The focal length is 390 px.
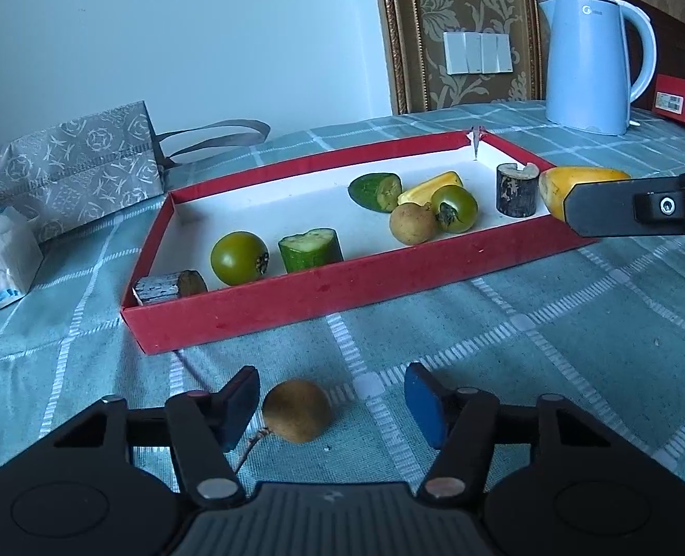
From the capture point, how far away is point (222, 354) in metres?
0.20

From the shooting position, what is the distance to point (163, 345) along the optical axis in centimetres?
19.4

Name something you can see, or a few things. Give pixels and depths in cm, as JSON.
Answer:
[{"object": "grey gift bag", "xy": [72, 164], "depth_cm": 35.4}, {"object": "small brown round fruit", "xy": [295, 411], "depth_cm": 14.0}, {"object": "blue kettle", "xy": [591, 55], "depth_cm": 42.4}]

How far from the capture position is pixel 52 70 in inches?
19.15

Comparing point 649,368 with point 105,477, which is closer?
point 105,477

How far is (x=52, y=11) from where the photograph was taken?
1.397ft

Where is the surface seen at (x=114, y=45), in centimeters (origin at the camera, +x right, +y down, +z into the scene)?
(-40.6, -42.2, 51.6)

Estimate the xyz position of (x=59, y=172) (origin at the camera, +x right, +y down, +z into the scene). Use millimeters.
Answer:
(-326, -123, 349)

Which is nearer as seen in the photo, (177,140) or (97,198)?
(97,198)

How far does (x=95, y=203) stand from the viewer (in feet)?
1.20

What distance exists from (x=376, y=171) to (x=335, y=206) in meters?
0.07

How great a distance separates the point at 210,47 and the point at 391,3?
1.093 ft

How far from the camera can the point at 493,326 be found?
7.44 inches

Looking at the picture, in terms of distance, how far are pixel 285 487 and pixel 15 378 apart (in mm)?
251

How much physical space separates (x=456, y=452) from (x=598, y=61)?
2.046 ft

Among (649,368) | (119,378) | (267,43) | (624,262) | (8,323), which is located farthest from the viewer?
(267,43)

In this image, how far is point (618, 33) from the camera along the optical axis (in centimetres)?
39.3

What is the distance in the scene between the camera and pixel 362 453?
14.1 cm
